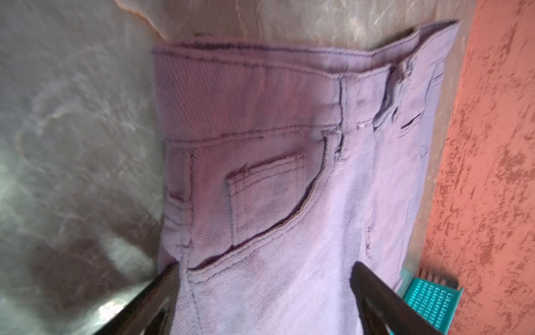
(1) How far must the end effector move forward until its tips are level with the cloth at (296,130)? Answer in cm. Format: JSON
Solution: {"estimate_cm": 4.7}
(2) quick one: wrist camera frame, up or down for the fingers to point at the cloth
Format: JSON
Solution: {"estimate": "up"}
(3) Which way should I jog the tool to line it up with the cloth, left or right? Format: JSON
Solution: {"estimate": "right"}
